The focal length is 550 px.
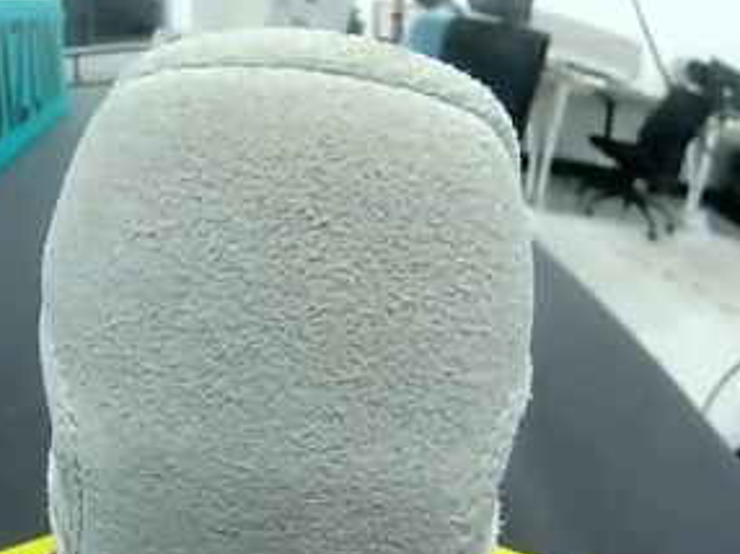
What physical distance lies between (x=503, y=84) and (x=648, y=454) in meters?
1.976

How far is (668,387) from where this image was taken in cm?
22.7

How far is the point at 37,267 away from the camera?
0.244 metres

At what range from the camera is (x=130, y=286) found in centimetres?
5.6

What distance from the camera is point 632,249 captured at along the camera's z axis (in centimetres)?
266.7

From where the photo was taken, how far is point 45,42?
0.478 m

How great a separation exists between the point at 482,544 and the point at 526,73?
2126 millimetres

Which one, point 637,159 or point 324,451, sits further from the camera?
point 637,159

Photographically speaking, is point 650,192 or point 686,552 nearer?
point 686,552

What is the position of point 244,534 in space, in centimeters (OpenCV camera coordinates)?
(-1.4, 3.0, 5.8)

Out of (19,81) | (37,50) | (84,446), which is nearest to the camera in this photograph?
(84,446)

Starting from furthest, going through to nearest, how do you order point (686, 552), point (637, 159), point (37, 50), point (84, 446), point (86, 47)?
point (637, 159)
point (86, 47)
point (37, 50)
point (686, 552)
point (84, 446)

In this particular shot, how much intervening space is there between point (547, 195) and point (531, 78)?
128.4 cm

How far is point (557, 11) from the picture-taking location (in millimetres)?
3176

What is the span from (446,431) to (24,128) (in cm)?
52.1

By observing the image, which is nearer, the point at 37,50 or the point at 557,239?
the point at 37,50

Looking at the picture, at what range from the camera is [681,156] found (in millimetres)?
2735

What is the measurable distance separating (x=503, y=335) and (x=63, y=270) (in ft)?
0.173

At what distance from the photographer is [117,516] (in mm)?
56

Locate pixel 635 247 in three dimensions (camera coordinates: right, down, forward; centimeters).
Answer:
(144.8, -19.1, 272.4)

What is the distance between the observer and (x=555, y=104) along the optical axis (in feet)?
9.550

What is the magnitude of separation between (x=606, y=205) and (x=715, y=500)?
3.425m

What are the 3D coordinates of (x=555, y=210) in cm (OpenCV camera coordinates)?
(104.9, -38.2, 295.3)
